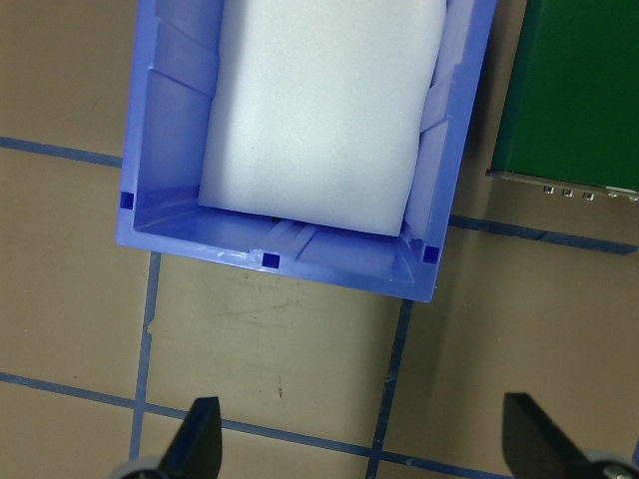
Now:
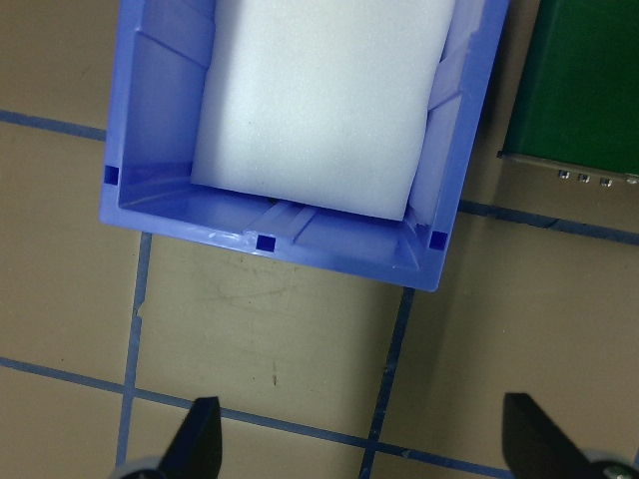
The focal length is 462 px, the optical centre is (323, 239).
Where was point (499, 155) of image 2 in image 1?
[487, 173]
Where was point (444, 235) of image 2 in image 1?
[436, 249]
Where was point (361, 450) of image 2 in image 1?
[365, 459]
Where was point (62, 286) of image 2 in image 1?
[75, 306]
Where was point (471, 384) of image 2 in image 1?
[470, 392]
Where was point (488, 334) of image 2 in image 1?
[485, 343]
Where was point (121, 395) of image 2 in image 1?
[132, 410]
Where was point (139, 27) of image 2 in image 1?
[152, 65]
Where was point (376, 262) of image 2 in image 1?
[374, 276]
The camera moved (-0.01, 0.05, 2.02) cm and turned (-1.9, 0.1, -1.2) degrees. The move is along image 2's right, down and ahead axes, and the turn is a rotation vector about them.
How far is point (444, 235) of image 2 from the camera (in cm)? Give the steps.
In image 1: (436, 249)
Lens distortion: small
With the camera's turn undone = (436, 249) rotated by (1.9, -0.1, 1.2) degrees = (435, 236)
Shift in x = 435 - 444 = -9 px, too small to triangulate
Depth by eye ≈ 26.0 cm
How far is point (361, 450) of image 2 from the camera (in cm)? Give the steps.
In image 1: (365, 459)
Lens distortion: small
With the camera's turn undone = (365, 459) rotated by (1.9, -0.1, 1.2) degrees = (359, 441)
Shift in y = 441 - 450 = -9 px, too small to triangulate
Depth by eye ≈ 43.9 cm
